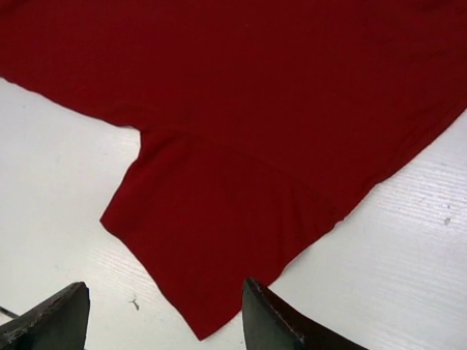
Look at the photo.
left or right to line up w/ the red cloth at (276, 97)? right
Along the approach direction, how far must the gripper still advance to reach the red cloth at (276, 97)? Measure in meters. 0.233 m
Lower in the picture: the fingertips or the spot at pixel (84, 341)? the spot at pixel (84, 341)
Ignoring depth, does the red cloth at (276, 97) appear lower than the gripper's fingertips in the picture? no
